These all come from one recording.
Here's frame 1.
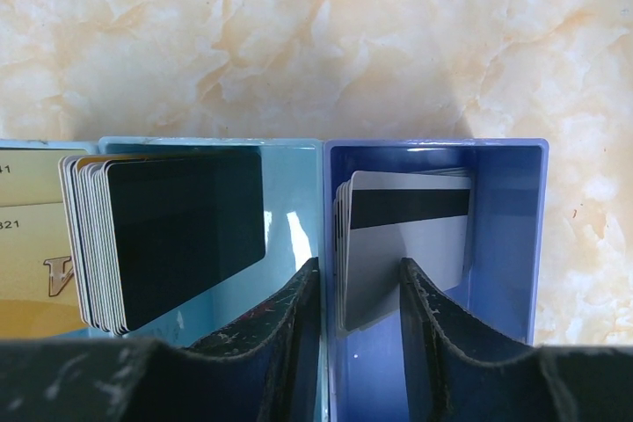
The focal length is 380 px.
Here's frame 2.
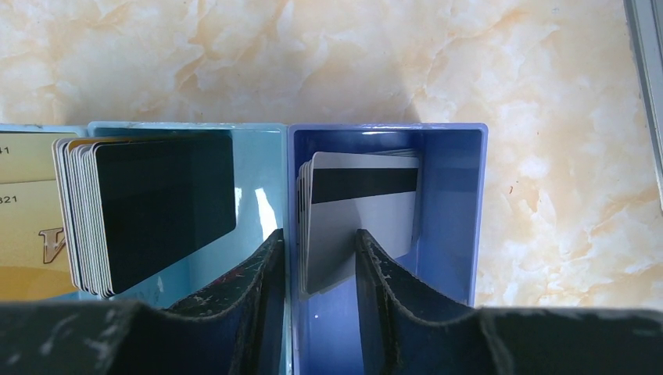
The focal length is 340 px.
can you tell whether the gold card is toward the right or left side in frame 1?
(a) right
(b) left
b
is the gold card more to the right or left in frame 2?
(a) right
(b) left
b
